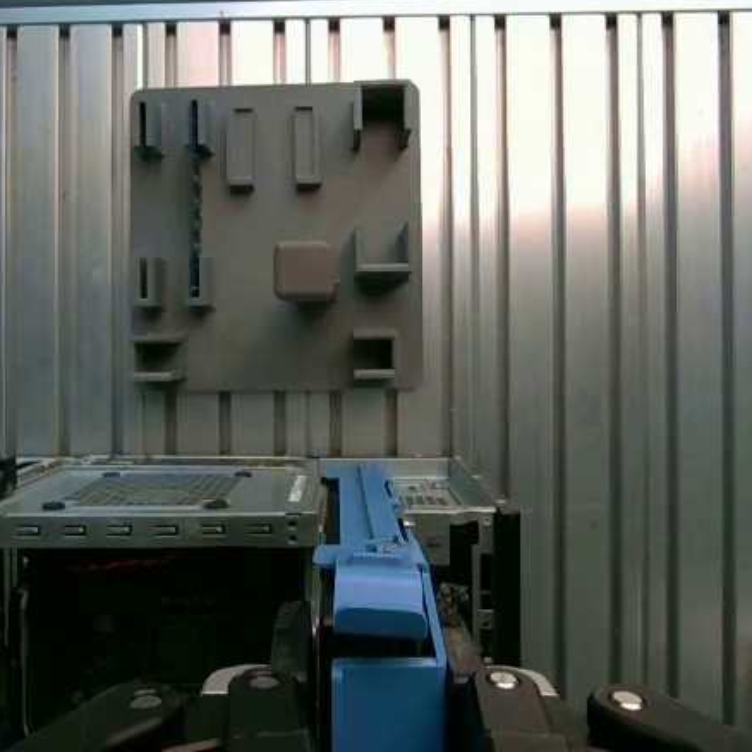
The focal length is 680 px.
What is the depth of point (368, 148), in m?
0.477
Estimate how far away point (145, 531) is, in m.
0.318
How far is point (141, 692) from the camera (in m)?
0.105
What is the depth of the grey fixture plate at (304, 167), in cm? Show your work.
Physical size ~ 21.2 cm
Edges: (274, 86), (278, 388)
Size in the image = sqrt((278 - 274)**2 + (388 - 86)**2) = 302 px
Distance from the camera = focal length * physical size / size in the image = 680 * 21.2 / 302 = 47.7 cm
